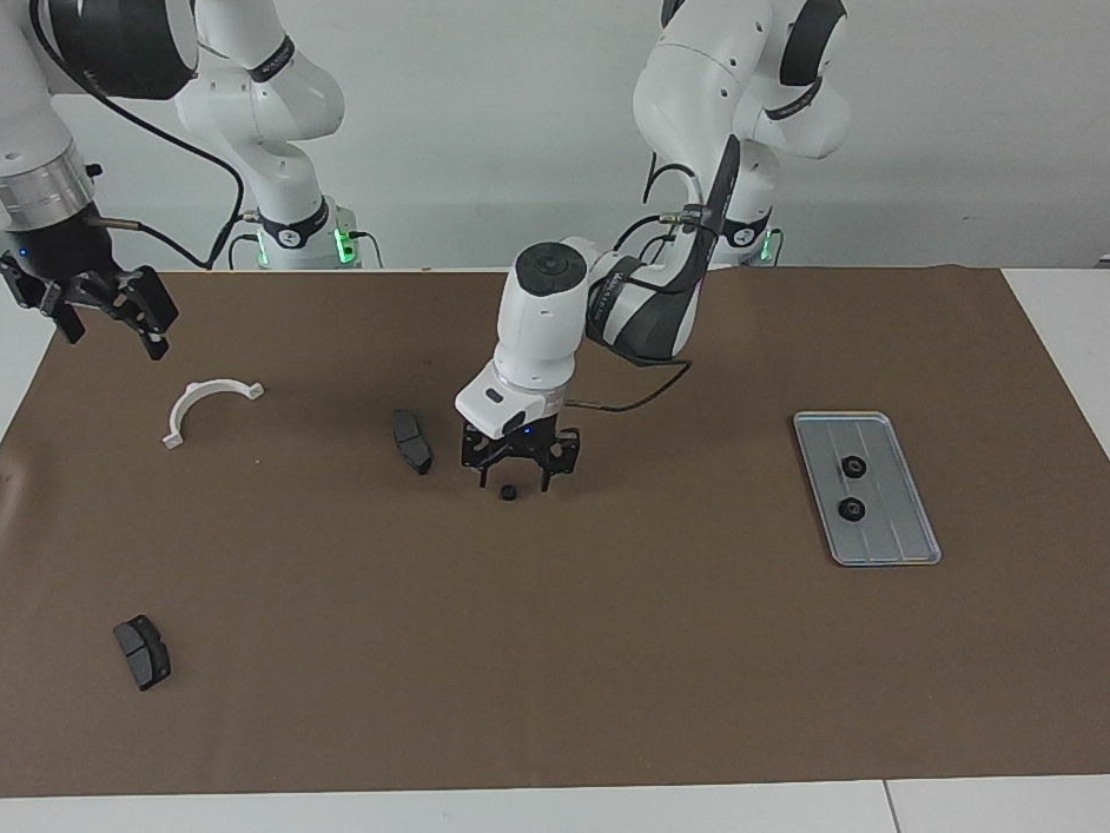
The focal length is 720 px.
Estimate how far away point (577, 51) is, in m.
1.586
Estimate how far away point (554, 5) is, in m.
1.498
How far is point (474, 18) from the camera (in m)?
1.517
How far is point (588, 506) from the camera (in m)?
0.983
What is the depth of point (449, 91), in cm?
164.7
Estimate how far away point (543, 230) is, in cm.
200.0
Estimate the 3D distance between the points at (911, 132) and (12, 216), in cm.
191.1
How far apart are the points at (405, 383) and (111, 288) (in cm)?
50.4
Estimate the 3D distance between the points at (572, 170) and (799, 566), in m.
1.238
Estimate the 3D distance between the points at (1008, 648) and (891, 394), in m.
0.384
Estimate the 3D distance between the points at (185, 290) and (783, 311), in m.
0.994
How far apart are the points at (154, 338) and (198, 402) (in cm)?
40.7
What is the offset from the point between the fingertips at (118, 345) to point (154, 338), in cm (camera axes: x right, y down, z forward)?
5.2, -0.4, -3.1
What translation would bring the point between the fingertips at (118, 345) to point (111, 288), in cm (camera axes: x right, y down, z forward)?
4.0, -4.3, -8.2
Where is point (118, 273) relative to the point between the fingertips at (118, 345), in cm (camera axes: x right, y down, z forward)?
4.4, -5.7, -7.8
